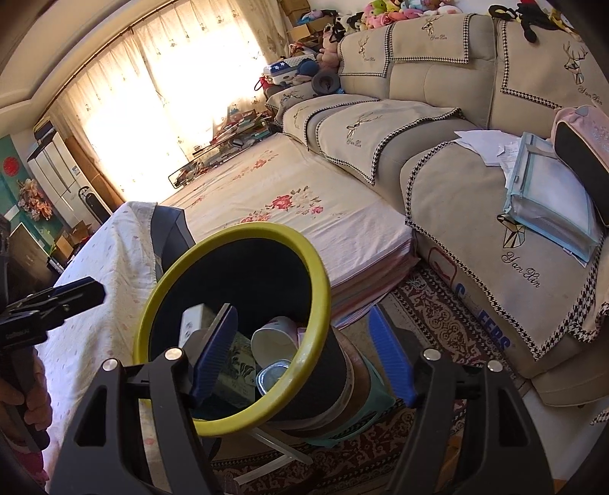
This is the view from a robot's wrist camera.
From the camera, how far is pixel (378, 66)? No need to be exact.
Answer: 1137 millimeters
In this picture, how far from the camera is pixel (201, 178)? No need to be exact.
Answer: 2153 millimeters
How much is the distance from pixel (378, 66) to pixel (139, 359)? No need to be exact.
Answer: 1764 millimeters
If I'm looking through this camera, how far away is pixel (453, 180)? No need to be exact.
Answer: 500 millimeters
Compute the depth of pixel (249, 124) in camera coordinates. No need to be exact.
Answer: 2169 millimeters
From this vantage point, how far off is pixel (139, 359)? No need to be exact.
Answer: 188 millimeters
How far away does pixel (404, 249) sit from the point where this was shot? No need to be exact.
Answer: 795 millimeters
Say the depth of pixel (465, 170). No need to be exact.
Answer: 481 millimeters
